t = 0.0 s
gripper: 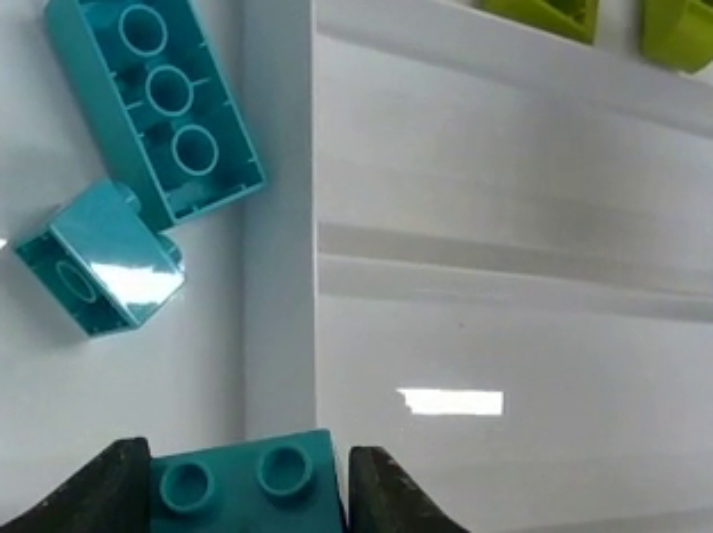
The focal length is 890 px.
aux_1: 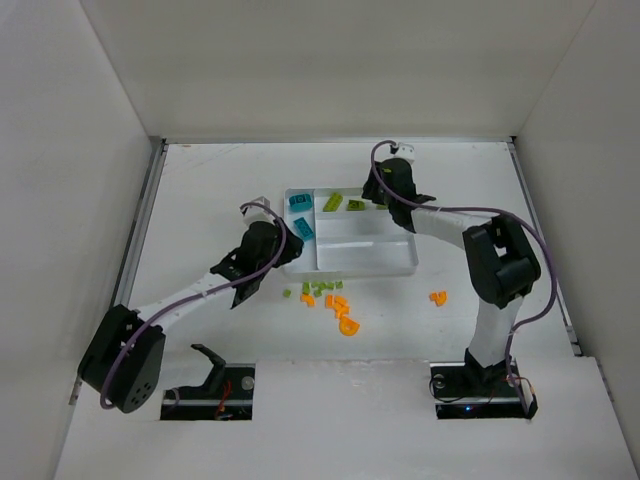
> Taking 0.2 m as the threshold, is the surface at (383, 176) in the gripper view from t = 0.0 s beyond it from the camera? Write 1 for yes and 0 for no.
1
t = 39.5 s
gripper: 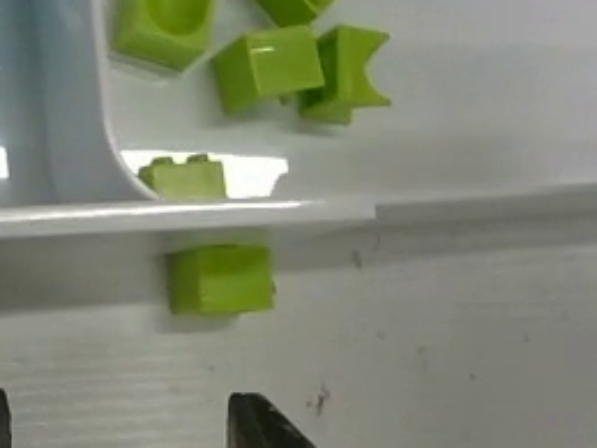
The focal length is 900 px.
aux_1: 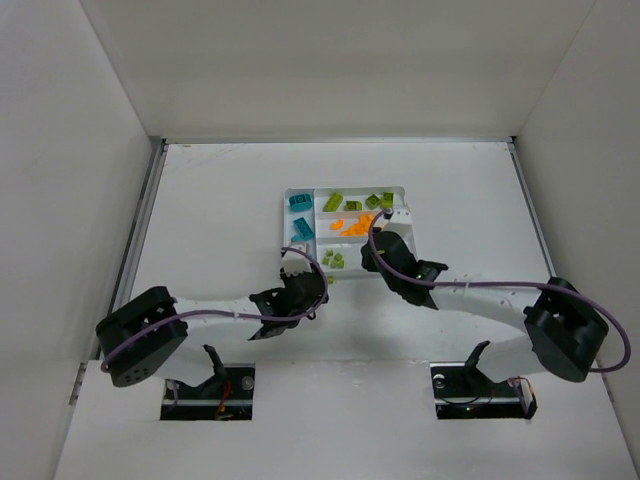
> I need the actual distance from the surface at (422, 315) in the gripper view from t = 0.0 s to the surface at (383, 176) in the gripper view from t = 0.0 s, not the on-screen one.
It comes to 0.047 m.
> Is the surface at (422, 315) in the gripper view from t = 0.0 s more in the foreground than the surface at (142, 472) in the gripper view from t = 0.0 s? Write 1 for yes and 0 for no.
0
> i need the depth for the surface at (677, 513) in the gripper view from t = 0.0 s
About 0.364 m from the camera.
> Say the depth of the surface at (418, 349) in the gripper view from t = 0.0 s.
Approximately 0.293 m.
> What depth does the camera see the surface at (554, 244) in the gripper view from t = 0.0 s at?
0.337 m.
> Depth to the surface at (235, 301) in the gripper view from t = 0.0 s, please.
The camera is 0.256 m from the surface at (235, 301) in the gripper view from t = 0.0 s.
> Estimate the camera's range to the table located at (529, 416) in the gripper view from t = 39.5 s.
About 0.229 m from the camera.
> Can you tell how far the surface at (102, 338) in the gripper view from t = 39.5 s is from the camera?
Close to 0.180 m.
